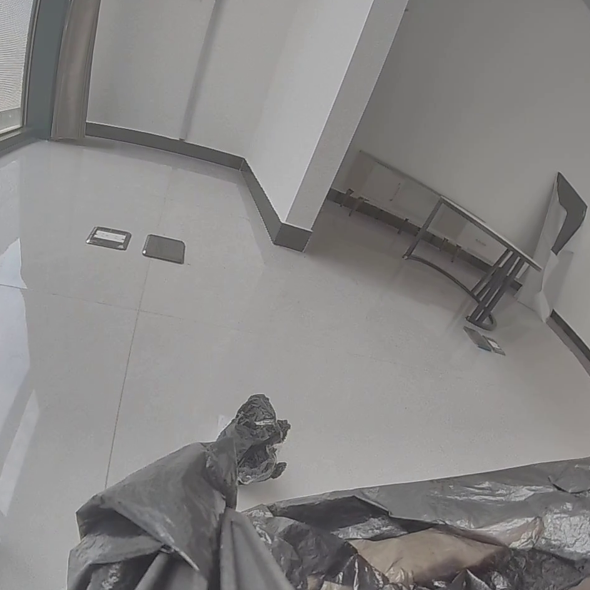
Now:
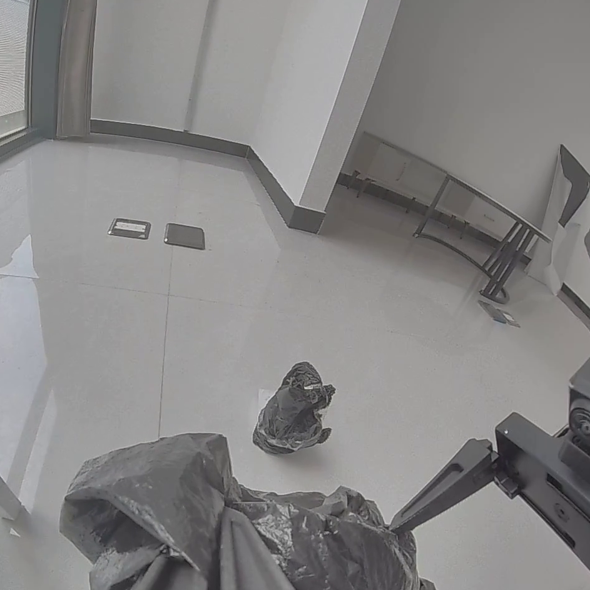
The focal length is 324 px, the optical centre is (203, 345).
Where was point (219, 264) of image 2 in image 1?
[197, 279]
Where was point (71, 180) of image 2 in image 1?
[58, 184]
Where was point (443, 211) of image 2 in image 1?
[435, 233]
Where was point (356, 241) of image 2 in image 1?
[342, 261]
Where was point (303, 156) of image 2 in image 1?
[292, 171]
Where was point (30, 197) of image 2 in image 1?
[14, 199]
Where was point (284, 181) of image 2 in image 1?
[273, 197]
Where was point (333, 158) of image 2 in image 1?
[322, 175]
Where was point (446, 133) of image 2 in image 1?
[443, 156]
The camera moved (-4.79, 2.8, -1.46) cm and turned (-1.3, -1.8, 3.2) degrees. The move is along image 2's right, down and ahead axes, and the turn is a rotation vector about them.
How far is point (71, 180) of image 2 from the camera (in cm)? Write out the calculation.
In image 1: (58, 184)
Lens distortion: too large to triangulate
Estimated depth ≈ 117.6 cm
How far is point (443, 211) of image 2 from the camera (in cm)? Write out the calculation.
In image 1: (435, 233)
Lens distortion: too large to triangulate
Estimated depth ≈ 208.9 cm
